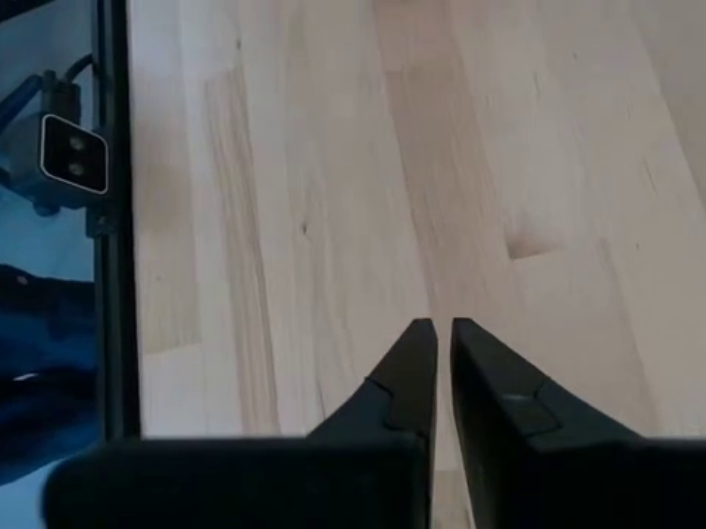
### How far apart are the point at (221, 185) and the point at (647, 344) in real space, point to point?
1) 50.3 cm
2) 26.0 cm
2)

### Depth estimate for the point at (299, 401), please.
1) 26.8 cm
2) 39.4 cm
1)

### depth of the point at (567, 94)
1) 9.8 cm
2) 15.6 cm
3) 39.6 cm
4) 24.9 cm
4)

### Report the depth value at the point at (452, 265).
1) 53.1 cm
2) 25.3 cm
2)

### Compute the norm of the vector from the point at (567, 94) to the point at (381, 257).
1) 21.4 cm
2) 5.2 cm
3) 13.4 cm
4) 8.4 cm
3)

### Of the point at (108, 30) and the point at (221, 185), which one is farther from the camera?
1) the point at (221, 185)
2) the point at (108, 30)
2)

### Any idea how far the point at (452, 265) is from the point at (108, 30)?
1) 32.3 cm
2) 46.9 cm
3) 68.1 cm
1)

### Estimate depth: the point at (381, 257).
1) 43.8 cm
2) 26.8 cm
2)

